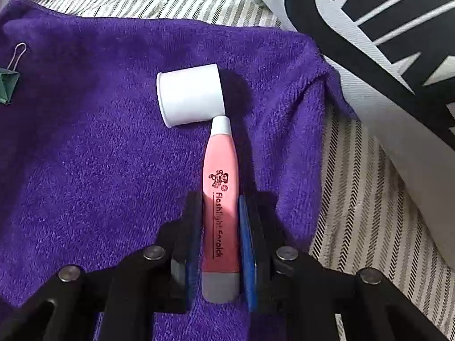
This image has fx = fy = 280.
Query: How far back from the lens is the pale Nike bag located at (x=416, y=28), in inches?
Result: roughly 3.1 inches
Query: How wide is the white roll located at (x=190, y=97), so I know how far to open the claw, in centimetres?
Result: roughly 3.2 centimetres
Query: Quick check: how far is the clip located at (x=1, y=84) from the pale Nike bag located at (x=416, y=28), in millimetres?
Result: roughly 254 millimetres
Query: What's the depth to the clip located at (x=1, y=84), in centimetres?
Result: roughly 16.0 centimetres
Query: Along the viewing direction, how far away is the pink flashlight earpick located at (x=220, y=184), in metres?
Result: roughly 0.120 metres
